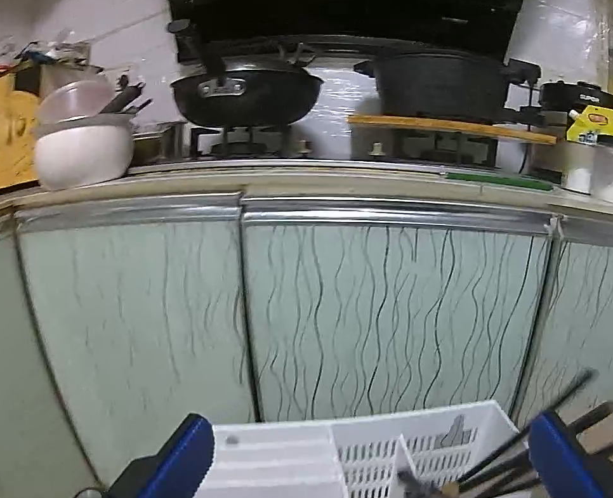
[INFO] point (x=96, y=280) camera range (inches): 23.0
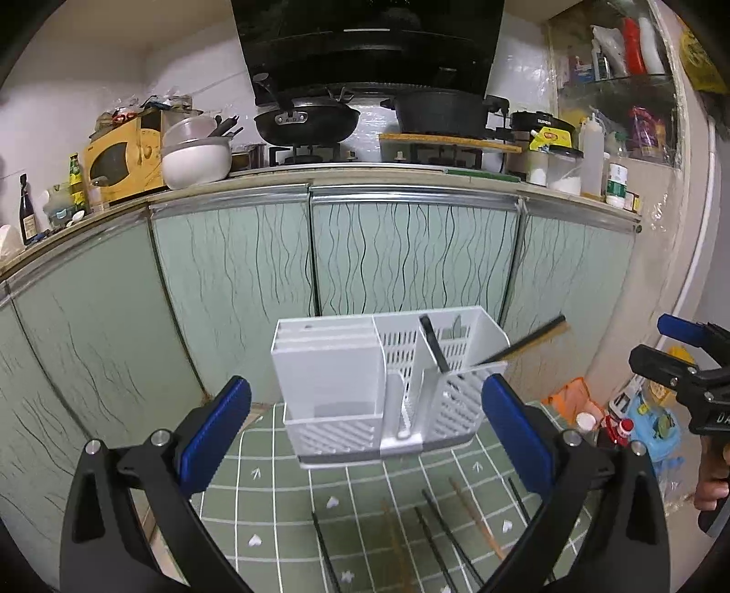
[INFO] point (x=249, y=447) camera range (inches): 13.3
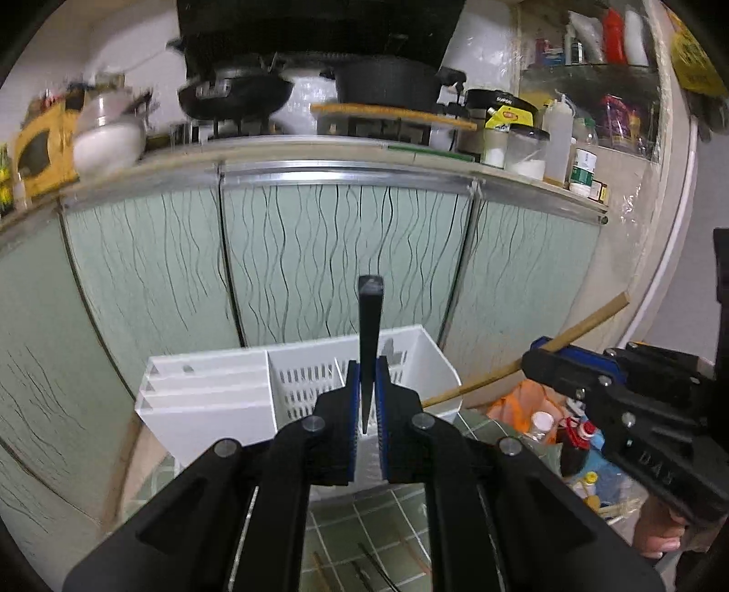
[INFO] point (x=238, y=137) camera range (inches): 24.5
